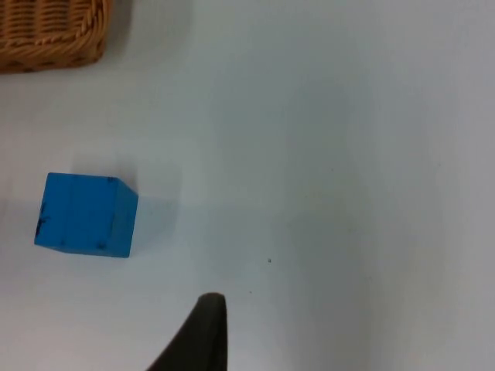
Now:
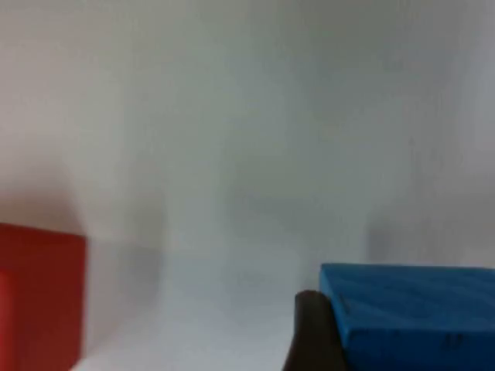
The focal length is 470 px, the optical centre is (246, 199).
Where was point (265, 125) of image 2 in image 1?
[58, 142]
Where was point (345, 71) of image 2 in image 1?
[91, 122]
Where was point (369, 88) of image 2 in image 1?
[100, 128]
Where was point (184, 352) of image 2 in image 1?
[13, 242]
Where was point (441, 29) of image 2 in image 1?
[126, 108]
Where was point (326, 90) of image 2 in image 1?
[83, 129]
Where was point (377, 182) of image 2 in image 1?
[102, 165]
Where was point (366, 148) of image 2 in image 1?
[98, 151]
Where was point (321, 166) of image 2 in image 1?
[80, 159]
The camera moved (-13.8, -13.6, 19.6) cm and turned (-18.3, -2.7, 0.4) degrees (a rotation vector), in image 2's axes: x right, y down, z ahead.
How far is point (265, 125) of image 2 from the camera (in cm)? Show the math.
Same point in image 1: (58, 142)
Lens distortion: small
Corrected for the turn = (58, 142) rotated by (18.3, 2.7, -0.4) degrees = (66, -18)
Disparity in x = 66 - 265 = -199 px
Pixels from centre = 66 - 246 = -180 px
Depth = (focal length * move right - pixels from centre * move ahead) / disparity = (470 * (-13.8) - (-180) * 19.6) / (-199) = (-6486 - (-3528)) / (-199) = -2958 / (-199) = 14.9 cm
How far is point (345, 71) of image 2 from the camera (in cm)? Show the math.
Same point in image 1: (91, 122)
Lens distortion: small
Corrected for the turn = (91, 122) rotated by (18.3, 2.7, -0.4) degrees = (98, -43)
Disparity in x = 98 - 345 = -247 px
Pixels from centre = 98 - 246 = -148 px
Depth = (focal length * move right - pixels from centre * move ahead) / disparity = (470 * (-13.8) - (-148) * 19.6) / (-247) = (-6486 - (-2900.8)) / (-247) = -3585.2 / (-247) = 14.5 cm
